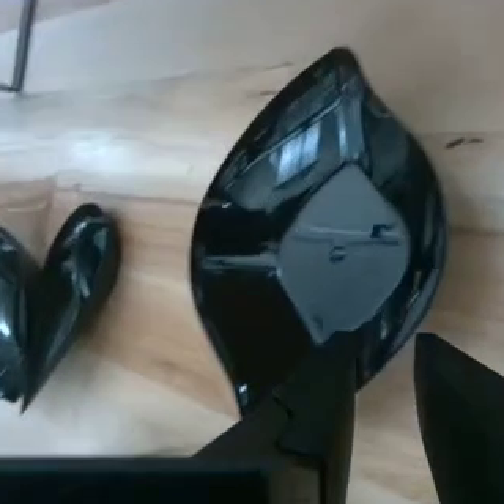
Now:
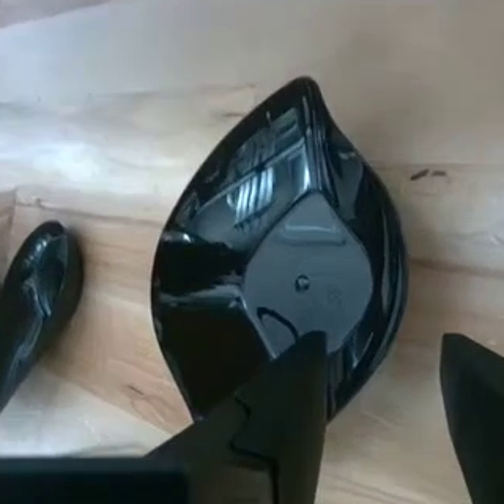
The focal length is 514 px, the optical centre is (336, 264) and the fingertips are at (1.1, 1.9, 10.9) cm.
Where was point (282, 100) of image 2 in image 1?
[322, 67]
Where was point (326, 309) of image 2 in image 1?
[362, 280]
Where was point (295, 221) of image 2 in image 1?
[331, 192]
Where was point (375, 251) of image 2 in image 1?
[413, 221]
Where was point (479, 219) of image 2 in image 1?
out of view
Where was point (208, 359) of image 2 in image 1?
[247, 326]
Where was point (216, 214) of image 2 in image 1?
[259, 176]
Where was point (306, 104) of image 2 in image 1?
[343, 74]
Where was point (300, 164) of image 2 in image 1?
[339, 132]
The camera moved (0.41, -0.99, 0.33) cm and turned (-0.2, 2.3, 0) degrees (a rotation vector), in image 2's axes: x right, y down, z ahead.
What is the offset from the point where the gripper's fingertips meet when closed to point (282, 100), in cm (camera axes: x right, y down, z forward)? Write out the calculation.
Same point in image 1: (322, 67)
Lens distortion: small
Without the rotation = (322, 67) rotated by (0.2, -2.3, 0) degrees = (301, 65)
Parallax in y = 65 - 100 = -35 px
Pixels from centre = 65 - 264 = -199 px
Depth = (focal length * move down - pixels from centre * move ahead) / parallax = (514 * (-0.99) - (-199) * 0.33) / (-35) = (-508.86 - (-65.67)) / (-35) = -443.19 / (-35) = 12.7 cm
Right of the camera = (x - centre x) * depth / focal length = (282 - 336) * 12.7 / 514 = -1.3 cm
Down from the camera = (y - centre y) * depth / focal length = (100 - 264) * 12.7 / 514 = -4.1 cm
Offset = (right, down, depth) - fingertips = (-1.3, -4.1, 12.7) - (1.1, 1.9, 10.9) = (-2.4, -6.0, 1.8) cm
Between the fingers? no
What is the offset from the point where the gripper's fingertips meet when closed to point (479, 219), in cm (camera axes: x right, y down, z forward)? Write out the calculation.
Same point in image 1: out of view, so can't triangulate
Estimated depth: about 13.4 cm
Right of the camera = (x - centre x) * depth / focal length = (479 - 336) * 13.4 / 514 = 3.7 cm
Down from the camera = (y - centre y) * depth / focal length = (219 - 264) * 13.4 / 514 = -1.2 cm
Offset = (right, down, depth) - fingertips = (3.7, -1.2, 13.4) - (1.1, 1.9, 10.9) = (2.6, -3.1, 2.5) cm
Between the fingers? no
